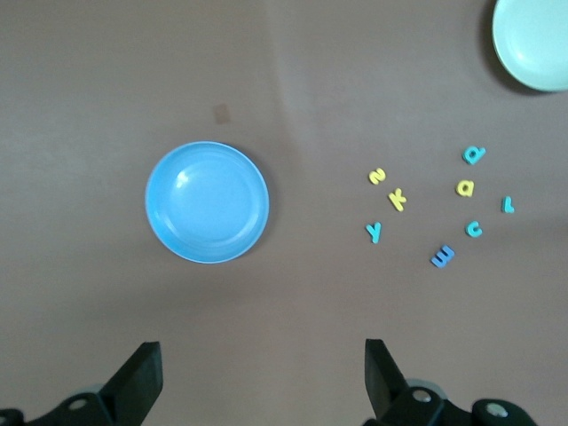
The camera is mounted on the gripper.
Tell me the distance from the camera to the surface at <44, 352>.
62.2 centimeters
Estimate the true distance between the surface at <292, 349> and the surface at <116, 15>.
62.4 centimeters
For this image, is the surface at <79, 358> less than 100 centimeters away from the camera? (yes/no)
yes
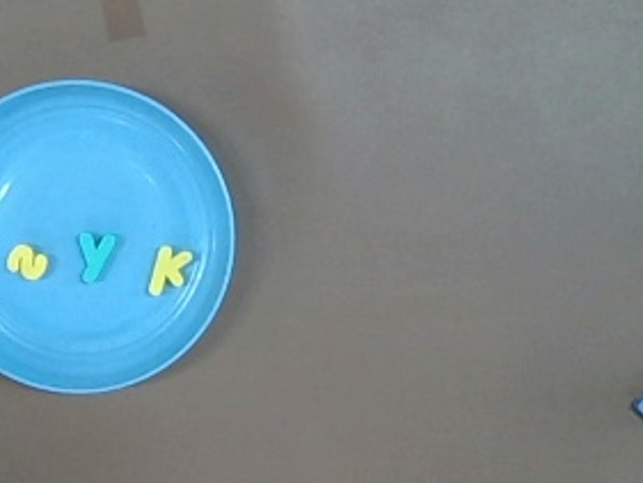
Tell me the distance from the camera to the surface at <401, 440>.
61.0 centimeters
Estimate the true distance between the surface at <209, 337> and the surface at <403, 323>.
13.0 centimeters
For this image, is the surface at <623, 330> less than 100 centimeters away from the camera? (yes/no)
yes
